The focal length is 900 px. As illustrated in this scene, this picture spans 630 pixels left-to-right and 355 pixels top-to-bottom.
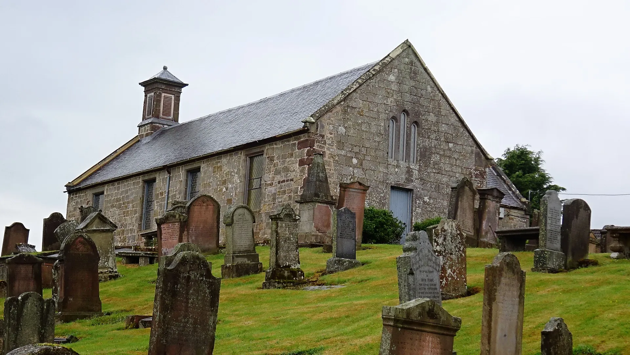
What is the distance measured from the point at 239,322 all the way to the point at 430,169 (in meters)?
18.4

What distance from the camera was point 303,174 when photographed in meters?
31.2

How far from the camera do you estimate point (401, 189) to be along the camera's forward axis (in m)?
33.4

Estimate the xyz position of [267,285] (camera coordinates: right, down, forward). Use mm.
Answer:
(-1088, 2492, 20906)

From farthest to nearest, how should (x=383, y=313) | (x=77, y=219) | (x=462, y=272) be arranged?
(x=77, y=219) → (x=462, y=272) → (x=383, y=313)

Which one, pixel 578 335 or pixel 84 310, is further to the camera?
pixel 84 310

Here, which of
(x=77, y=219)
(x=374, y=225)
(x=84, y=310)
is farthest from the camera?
(x=77, y=219)

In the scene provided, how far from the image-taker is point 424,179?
33844 millimetres

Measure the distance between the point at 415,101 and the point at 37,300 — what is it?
21.7 m

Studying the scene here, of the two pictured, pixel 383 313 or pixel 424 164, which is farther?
pixel 424 164

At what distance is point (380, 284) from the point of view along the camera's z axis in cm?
1869

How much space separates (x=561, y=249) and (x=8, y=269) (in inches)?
478

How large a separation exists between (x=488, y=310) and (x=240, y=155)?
23073mm

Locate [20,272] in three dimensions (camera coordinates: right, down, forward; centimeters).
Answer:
(-667, 214, 2045)

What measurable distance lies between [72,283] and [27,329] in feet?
16.3

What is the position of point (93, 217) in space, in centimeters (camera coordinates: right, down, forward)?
(-626, 114, 2559)

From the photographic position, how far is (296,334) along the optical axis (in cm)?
1479

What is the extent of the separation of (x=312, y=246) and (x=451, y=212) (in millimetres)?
5251

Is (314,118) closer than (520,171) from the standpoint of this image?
Yes

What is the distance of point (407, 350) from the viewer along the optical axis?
10547 millimetres

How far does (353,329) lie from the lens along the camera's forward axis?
14.4 metres

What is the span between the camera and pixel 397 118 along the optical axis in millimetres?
33531

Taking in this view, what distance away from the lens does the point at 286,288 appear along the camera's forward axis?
20.7m
